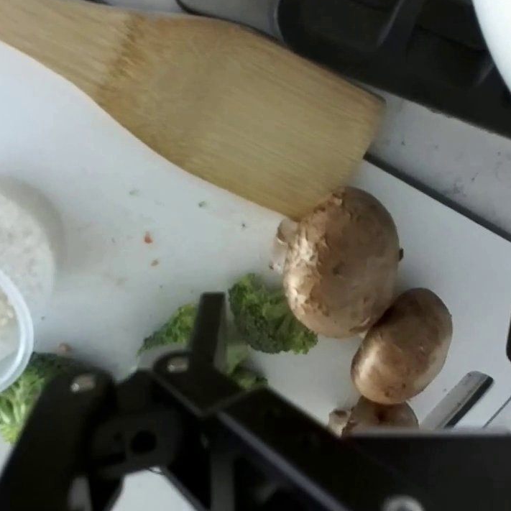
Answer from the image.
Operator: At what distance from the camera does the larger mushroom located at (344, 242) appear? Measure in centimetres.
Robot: 18.7 cm
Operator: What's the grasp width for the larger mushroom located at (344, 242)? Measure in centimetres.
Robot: 4.4 cm
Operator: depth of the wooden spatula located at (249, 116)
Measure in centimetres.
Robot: 19.9 cm
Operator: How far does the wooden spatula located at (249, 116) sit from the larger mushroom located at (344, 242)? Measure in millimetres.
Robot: 60 mm
